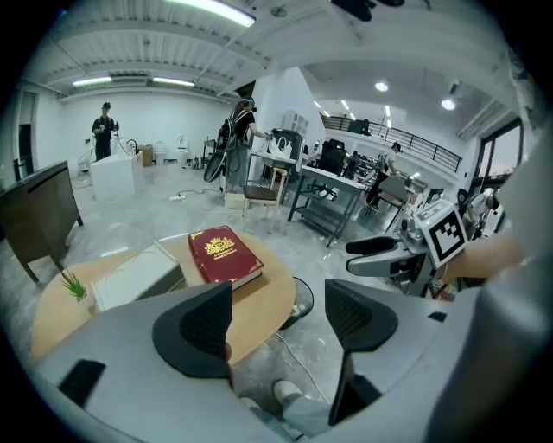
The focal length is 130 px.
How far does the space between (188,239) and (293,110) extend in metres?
4.183

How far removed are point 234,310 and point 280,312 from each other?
0.130 meters

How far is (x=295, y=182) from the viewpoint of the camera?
2.617 meters

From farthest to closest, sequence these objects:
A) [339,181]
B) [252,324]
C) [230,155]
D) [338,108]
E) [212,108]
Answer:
[338,108]
[212,108]
[230,155]
[339,181]
[252,324]

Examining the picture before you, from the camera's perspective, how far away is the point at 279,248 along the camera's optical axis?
4.156 feet

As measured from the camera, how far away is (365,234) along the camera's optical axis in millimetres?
1548

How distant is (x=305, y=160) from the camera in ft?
12.594

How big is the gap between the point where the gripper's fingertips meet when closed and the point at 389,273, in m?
0.162

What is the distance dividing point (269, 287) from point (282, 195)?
205.4 centimetres

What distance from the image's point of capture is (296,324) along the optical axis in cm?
66.7

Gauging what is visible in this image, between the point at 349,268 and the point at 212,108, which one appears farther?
the point at 212,108

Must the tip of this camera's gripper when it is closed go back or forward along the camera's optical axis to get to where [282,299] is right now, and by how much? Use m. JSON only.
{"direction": "forward", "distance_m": 0.259}

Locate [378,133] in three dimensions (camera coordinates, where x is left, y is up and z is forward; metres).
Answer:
(-4.555, 3.946, 4.470)

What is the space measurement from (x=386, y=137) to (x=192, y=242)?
24.393 ft

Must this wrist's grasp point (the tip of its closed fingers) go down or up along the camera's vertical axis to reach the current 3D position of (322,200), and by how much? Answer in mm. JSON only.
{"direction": "up", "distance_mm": 309}

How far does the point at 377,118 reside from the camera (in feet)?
13.522

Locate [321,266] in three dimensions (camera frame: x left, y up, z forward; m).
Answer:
(-0.401, -0.450, 1.164)

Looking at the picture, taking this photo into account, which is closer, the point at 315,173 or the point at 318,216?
the point at 315,173

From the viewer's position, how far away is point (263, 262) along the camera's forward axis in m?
0.486

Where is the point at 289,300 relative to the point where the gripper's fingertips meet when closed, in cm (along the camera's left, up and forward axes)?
(-2.5, -20.3, 26.2)

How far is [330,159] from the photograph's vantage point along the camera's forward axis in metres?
2.363

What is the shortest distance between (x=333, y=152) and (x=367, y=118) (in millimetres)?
5002

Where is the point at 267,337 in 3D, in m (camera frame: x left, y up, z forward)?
(0.031, -0.298, 0.261)

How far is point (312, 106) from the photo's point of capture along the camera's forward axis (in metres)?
3.555

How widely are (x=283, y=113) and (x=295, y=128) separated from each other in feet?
1.939

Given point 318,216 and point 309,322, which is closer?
point 309,322

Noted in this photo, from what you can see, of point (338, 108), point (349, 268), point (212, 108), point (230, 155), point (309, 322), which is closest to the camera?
point (349, 268)
